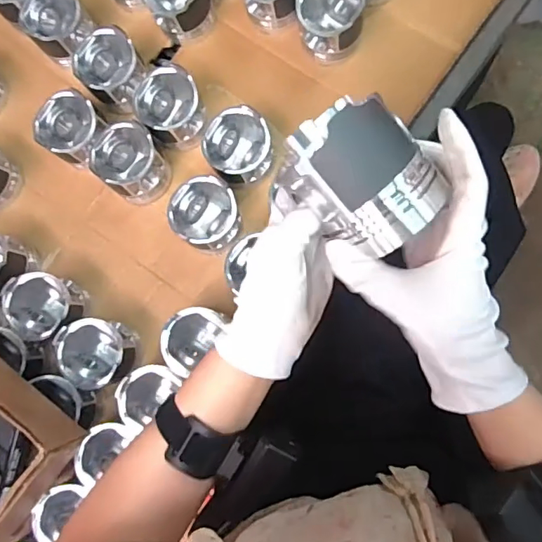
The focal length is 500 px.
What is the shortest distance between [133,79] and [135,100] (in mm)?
51

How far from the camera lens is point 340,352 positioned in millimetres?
459

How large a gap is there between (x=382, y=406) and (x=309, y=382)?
68mm

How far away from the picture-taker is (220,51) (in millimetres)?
700

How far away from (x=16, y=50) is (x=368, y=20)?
0.509 metres

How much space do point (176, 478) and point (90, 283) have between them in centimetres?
38.7

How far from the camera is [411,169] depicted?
30.2 centimetres

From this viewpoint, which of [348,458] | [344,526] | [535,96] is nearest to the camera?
[344,526]

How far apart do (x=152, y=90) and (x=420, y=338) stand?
1.614ft

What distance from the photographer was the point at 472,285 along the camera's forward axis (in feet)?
0.999

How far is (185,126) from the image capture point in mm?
623

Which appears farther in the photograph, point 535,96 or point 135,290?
point 535,96

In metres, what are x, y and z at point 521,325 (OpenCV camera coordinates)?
(0.516, 0.112, 1.045)

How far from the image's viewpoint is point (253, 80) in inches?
27.24

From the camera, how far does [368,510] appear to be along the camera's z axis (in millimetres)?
298

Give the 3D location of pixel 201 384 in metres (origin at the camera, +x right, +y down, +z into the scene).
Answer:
(-0.048, 0.078, 0.345)

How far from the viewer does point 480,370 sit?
0.303 metres

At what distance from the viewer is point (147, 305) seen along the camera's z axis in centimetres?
67.8

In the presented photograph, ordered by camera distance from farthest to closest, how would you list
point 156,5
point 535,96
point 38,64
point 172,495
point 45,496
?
point 535,96 → point 38,64 → point 156,5 → point 45,496 → point 172,495

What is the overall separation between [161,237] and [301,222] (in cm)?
40.0

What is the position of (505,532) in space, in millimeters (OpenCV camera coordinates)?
(132, 147, 286)

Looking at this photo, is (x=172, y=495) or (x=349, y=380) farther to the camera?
(x=349, y=380)

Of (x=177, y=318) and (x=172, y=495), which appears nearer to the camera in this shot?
(x=172, y=495)
